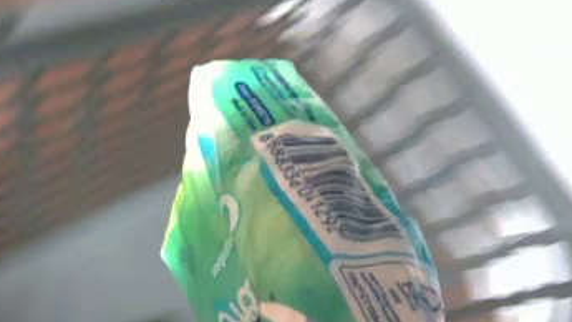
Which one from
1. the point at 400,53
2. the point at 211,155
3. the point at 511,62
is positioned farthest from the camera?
the point at 511,62

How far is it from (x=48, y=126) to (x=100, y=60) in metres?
0.052

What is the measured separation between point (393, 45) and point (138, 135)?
7.51 inches

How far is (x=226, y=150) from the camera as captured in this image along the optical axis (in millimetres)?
97

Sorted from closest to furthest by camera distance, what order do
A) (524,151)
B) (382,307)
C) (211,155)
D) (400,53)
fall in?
(382,307) < (211,155) < (524,151) < (400,53)

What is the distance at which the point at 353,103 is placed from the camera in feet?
1.376

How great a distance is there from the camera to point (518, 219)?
0.373m

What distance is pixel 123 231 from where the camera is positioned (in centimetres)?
46.3

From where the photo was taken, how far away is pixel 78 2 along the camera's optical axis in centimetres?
25.3

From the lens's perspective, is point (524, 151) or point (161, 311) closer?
point (524, 151)

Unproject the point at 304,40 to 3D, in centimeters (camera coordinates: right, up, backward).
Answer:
(1.4, 8.9, -39.6)

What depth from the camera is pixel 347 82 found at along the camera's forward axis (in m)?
0.416

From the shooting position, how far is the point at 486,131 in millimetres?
364

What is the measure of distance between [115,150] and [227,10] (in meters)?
0.128

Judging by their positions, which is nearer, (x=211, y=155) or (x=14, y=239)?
(x=211, y=155)

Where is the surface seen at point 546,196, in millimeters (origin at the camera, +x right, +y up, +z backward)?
(179, -24, -357)

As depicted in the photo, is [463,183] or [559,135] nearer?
[463,183]

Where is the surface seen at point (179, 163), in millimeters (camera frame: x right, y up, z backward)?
(-91, -2, -475)

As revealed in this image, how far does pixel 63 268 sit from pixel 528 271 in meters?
0.349

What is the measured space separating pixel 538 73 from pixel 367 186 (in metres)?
0.382

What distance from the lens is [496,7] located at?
0.406 m

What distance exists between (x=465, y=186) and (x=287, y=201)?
1.096 feet

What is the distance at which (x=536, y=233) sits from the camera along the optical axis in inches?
14.47
